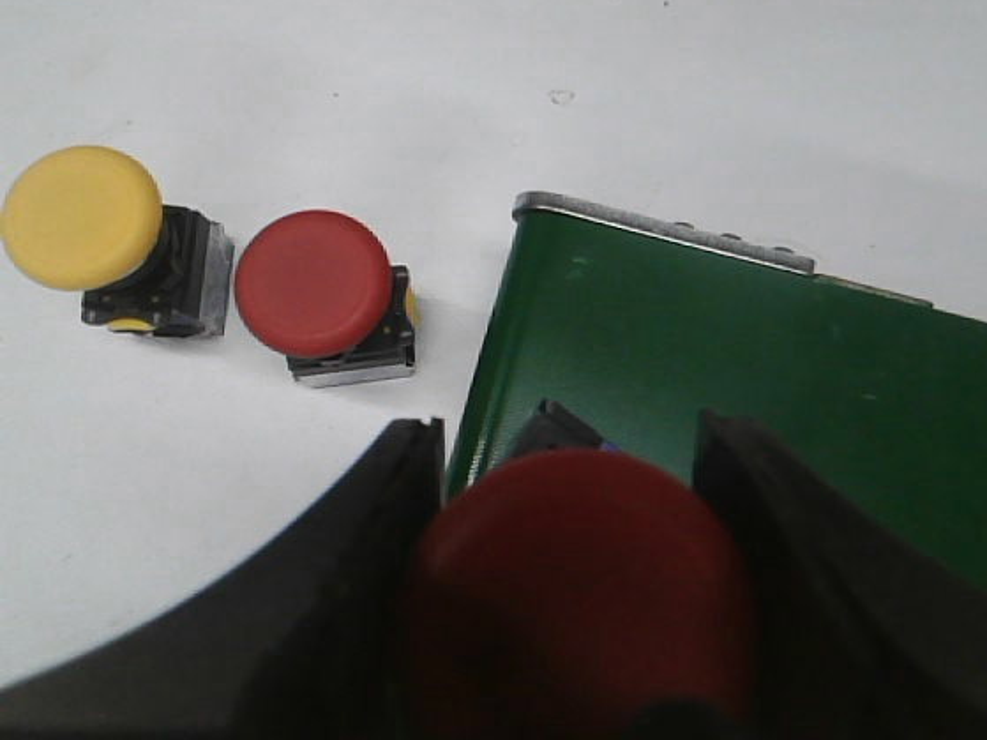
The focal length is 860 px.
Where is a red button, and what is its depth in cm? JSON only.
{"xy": [583, 590], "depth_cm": 9.2}
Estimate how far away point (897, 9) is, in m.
0.335
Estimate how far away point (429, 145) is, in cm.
31.2
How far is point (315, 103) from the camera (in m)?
0.314
